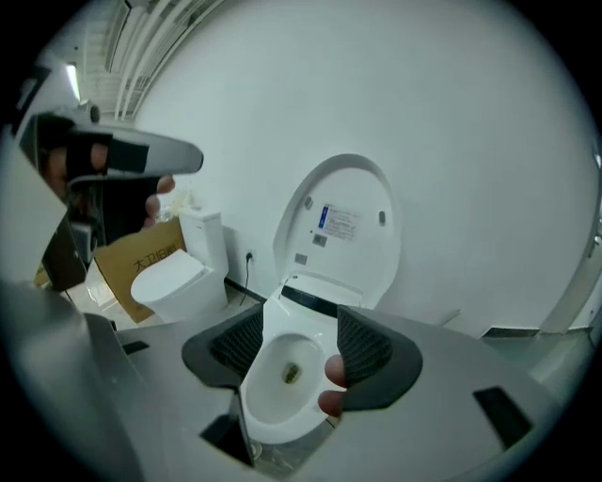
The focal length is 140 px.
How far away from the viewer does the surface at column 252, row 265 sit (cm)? I'd say 94.2 centimetres.
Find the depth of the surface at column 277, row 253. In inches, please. Looks like 22.1 inches.
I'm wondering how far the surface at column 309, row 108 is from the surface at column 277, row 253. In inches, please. Somewhere around 23.5 inches.
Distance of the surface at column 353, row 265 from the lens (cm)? Estimated at 50.0 centimetres.
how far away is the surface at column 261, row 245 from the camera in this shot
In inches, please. Roughly 32.8 inches from the viewpoint.
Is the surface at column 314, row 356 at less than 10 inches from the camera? No.
